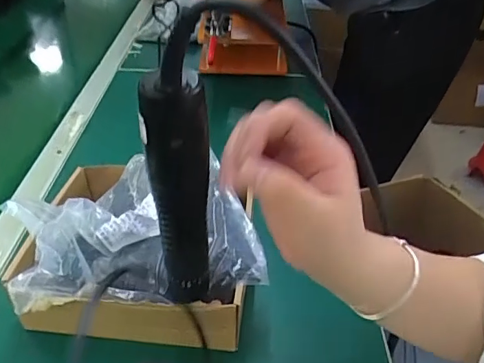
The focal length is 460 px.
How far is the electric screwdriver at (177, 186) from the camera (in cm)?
30.5
